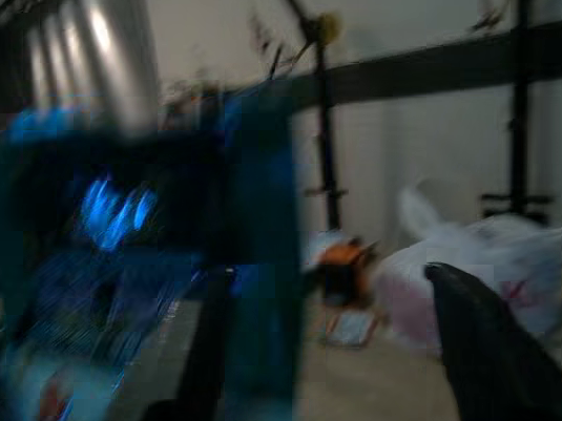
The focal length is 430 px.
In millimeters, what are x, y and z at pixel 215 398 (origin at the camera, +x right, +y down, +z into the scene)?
(-12, 36, 81)

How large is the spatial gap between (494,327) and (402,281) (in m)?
0.50

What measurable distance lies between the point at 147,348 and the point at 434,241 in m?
0.58

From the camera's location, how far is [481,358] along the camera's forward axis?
0.260ft

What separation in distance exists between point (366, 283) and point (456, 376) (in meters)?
0.59

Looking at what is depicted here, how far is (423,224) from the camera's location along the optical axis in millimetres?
652

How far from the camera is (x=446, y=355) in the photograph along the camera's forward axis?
0.316ft

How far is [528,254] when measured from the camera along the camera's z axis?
505 mm

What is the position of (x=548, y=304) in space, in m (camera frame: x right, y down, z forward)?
(0.317, 0.112, 0.485)

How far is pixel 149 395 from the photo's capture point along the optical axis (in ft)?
0.22

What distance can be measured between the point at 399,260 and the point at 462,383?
52.3 cm

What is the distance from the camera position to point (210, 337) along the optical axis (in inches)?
3.17

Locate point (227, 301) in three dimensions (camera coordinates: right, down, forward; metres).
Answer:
(-0.012, 0.020, 0.093)

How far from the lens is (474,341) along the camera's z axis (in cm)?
8.3

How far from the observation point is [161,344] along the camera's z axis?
7.6 cm

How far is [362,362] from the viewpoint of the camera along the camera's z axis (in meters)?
0.54
